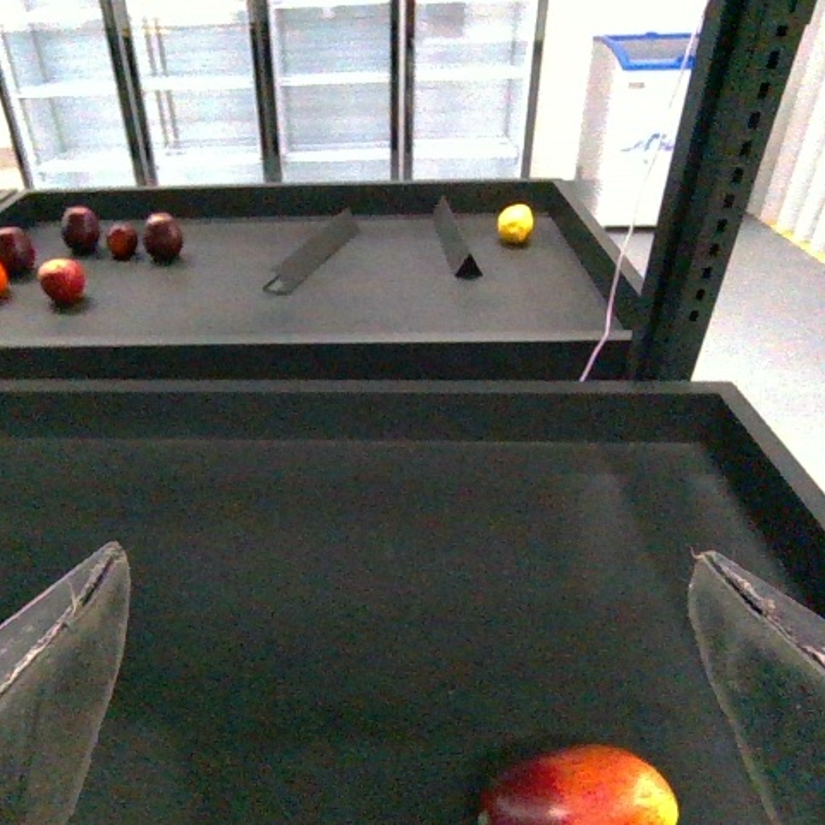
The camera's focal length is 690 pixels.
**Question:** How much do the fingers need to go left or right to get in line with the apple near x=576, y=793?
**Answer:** 12.8cm to the right.

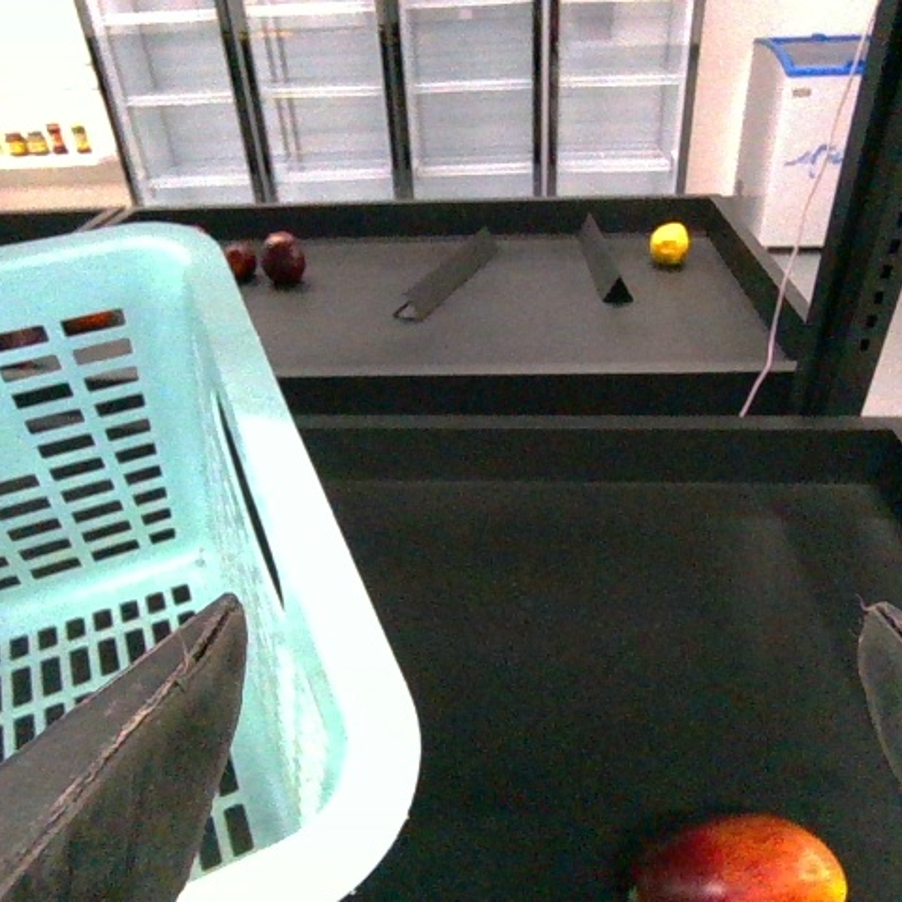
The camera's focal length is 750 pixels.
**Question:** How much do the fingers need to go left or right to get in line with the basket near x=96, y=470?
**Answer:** 19.8cm to the left.

